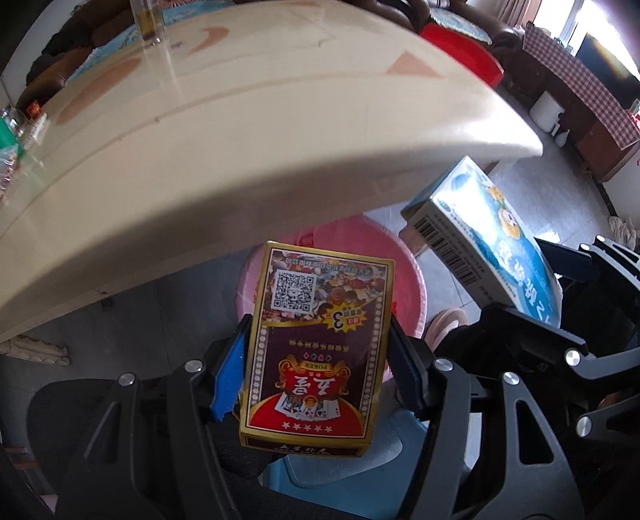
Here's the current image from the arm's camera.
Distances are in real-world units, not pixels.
I want to know how far the point at x=385, y=299 is from the point at x=426, y=397.
1.9 inches
Distance of the point at x=385, y=299 from the lens?
4.1 inches
Say the depth of the point at x=521, y=334.
2.8 inches
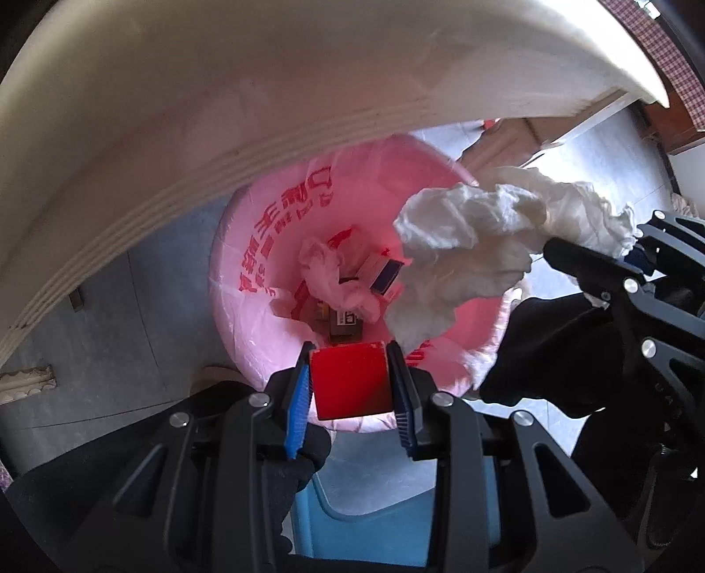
I want to know how far the point at x=342, y=373 is from the point at x=151, y=381.
21.2 inches
Distance of the point at x=482, y=172 from the lens?
13.6 inches
Say the depth of the point at x=198, y=258.
17.4 inches
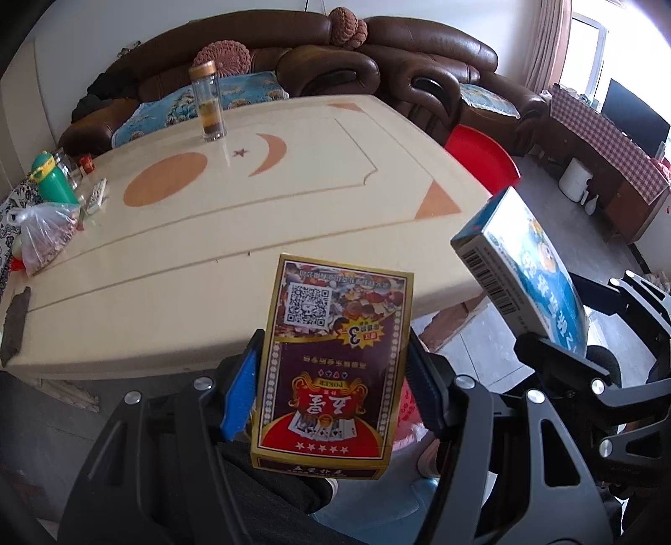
I want to know how far the point at x=274, y=58 is from the point at x=334, y=322.
68.4 inches
Distance of the point at x=310, y=330 from the lens?
3.9 inches
Say the depth of the point at x=334, y=322.
4.0 inches
